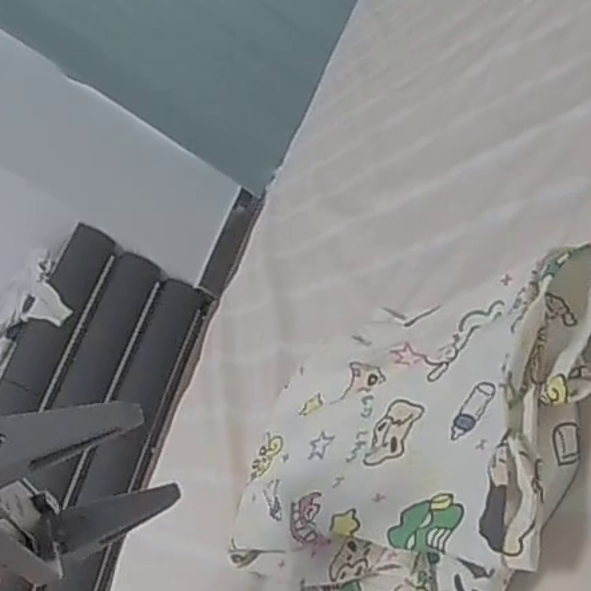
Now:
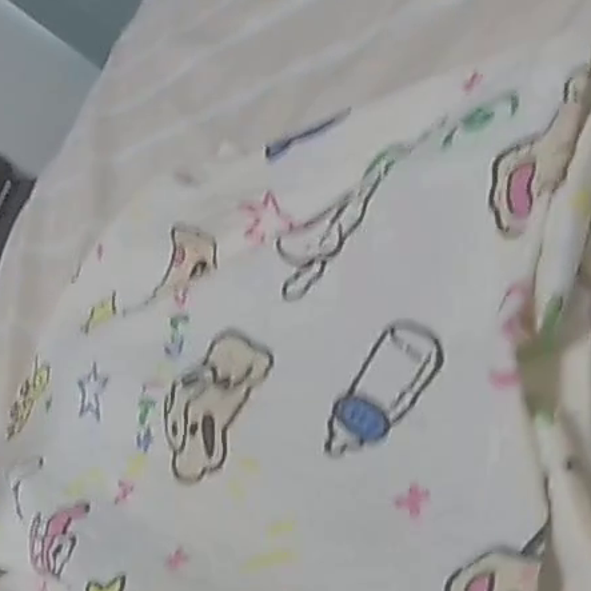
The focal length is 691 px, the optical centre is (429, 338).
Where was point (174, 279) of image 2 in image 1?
[357, 385]
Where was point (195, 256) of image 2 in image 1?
[368, 374]
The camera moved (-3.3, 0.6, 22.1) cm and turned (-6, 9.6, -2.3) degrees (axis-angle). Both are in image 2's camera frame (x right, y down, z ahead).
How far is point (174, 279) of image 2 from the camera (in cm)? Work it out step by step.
Match in image 1: (357, 385)
Lens distortion: too large to triangulate
Estimated depth ≈ 25.9 cm
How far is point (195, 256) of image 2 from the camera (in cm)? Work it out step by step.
Match in image 1: (368, 374)
Lens distortion: too large to triangulate
Estimated depth ≈ 25.6 cm
